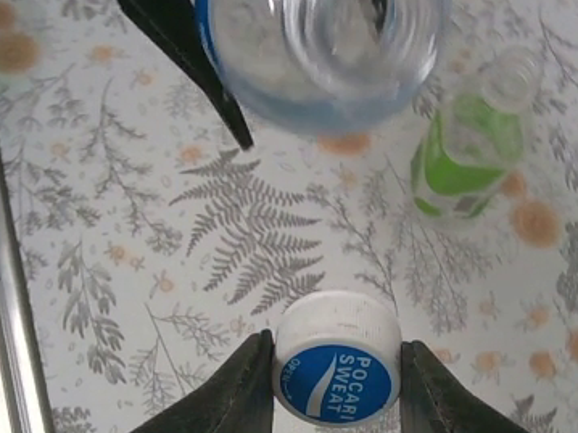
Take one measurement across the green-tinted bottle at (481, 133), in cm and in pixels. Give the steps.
Physical size ≈ 6.1 cm
Edges: (441, 107), (520, 160)
Apparent size = √((520 - 441)² + (160 - 107)²) = 95 px
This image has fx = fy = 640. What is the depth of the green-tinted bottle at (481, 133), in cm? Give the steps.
Distance = focal length × physical size / apparent size = 640 × 6.1 / 95 = 41.1 cm
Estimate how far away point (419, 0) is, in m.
0.139
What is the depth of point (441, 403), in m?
0.102
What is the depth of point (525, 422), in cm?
44.7
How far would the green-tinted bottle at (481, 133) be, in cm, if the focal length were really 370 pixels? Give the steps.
Distance = focal length × physical size / apparent size = 370 × 6.1 / 95 = 23.8 cm
